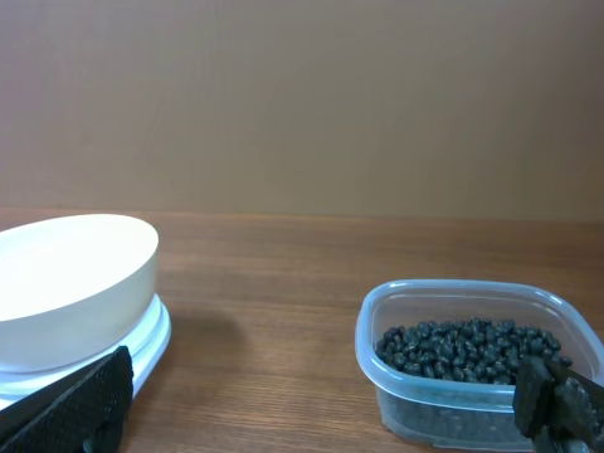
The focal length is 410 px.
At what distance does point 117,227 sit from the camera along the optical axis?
0.41 meters

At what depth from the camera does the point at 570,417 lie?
7.4 cm

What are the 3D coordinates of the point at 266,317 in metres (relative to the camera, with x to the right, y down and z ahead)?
(-0.035, 0.093, 0.418)

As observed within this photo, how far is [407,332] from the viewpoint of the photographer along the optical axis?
31.7 centimetres

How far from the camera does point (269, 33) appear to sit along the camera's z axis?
0.54 meters

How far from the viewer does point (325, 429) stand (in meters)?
0.30

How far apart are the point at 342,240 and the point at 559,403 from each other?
0.48 metres

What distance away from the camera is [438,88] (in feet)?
1.76

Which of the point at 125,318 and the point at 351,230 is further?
the point at 351,230

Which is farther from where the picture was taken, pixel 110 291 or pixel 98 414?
pixel 110 291

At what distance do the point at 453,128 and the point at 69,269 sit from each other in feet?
1.62

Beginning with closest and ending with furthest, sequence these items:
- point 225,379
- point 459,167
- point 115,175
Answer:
1. point 225,379
2. point 459,167
3. point 115,175

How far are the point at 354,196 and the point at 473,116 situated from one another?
0.20m

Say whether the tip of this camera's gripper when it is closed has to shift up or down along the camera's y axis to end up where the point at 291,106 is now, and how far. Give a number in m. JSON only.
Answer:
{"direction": "up", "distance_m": 0.205}

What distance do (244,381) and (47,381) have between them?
0.464ft

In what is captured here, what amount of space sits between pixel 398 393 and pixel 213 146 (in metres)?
0.48

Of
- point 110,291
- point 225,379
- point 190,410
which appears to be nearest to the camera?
point 110,291

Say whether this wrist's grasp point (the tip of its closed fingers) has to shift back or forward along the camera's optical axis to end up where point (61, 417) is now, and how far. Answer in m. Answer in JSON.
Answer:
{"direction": "back", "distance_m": 0.022}

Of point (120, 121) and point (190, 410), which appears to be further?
point (120, 121)

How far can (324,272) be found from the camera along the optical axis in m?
0.49

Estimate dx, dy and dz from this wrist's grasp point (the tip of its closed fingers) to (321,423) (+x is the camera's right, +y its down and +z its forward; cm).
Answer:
(0.8, 11.1, 20.6)

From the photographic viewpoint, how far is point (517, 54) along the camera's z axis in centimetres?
50.3

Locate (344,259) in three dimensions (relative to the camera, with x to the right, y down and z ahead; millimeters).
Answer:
(54, 42, 514)

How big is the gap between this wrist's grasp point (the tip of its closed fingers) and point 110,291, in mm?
245

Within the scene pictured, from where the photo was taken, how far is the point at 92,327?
29.7 centimetres

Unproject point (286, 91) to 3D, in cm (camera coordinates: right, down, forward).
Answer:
(-2.1, -18.9, 57.3)

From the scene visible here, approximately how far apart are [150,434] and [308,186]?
0.41 m
